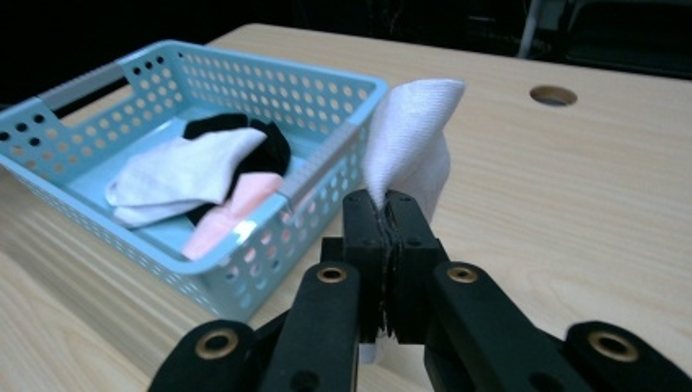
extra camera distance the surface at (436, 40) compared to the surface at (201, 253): 1.521 m
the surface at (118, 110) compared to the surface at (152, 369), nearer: the surface at (152, 369)
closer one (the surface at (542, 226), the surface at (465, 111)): the surface at (542, 226)
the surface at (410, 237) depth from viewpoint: 0.081 m
